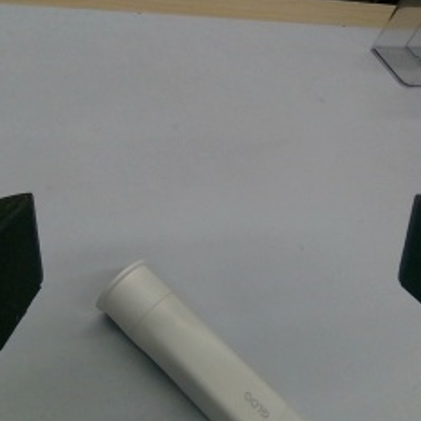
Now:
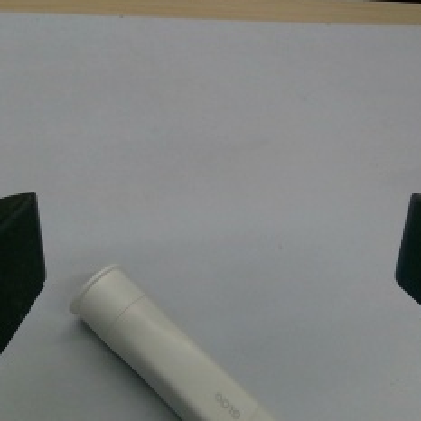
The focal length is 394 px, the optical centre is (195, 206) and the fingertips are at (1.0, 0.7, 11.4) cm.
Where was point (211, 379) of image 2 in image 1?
[240, 378]
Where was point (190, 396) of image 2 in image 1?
[219, 395]
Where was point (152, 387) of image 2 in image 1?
[179, 385]
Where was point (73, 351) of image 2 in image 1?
[98, 347]
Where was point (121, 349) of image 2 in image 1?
[148, 346]
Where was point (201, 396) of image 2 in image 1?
[230, 395]
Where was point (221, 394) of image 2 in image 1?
[250, 394]
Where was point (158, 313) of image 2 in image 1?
[185, 310]
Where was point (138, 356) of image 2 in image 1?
[166, 354]
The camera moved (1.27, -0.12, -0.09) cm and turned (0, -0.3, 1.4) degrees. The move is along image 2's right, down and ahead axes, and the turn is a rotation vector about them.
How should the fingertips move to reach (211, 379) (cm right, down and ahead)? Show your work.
Match in image 1: (240, 378)
Lens distortion: small
With the camera's turn undone = (240, 378) rotated by (0, 0.3, -1.4) degrees = (246, 377)
Disparity in x = 246 - 211 = 35 px
Pixels from centre = 246 - 195 = 51 px
Depth = (focal length * move right - pixels from centre * move ahead) / disparity = (394 * 1.27 - 51 * (-0.09)) / 35 = (500.38 - (-4.59)) / 35 = 504.97 / 35 = 14.4 cm
Right of the camera = (x - centre x) * depth / focal length = (211 - 195) * 14.4 / 394 = 0.6 cm
Down from the camera = (y - centre y) * depth / focal length = (379 - 206) * 14.4 / 394 = 6.3 cm
From the fingertips = (right, down, depth) - fingertips = (0.6, 6.3, 14.4) - (1.0, 0.7, 11.4) = (-0.4, 5.6, 3.0) cm
Would the fingertips close on that exact spot? no
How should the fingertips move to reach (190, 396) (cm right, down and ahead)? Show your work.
Match in image 1: (219, 395)
Lens distortion: small
With the camera's turn undone = (219, 395) rotated by (0, 0.3, -1.4) degrees = (226, 394)
Disparity in x = 226 - 190 = 36 px
Pixels from centre = 226 - 195 = 31 px
Depth = (focal length * move right - pixels from centre * move ahead) / disparity = (394 * 1.27 - 31 * (-0.09)) / 36 = (500.38 - (-2.79)) / 36 = 503.17 / 36 = 14.0 cm
Right of the camera = (x - centre x) * depth / focal length = (190 - 195) * 14.0 / 394 = -0.2 cm
Down from the camera = (y - centre y) * depth / focal length = (396 - 206) * 14.0 / 394 = 6.8 cm
From the fingertips = (right, down, depth) - fingertips = (-0.2, 6.8, 14.0) - (1.0, 0.7, 11.4) = (-1.2, 6.1, 2.6) cm
Would the fingertips close on that exact spot? no
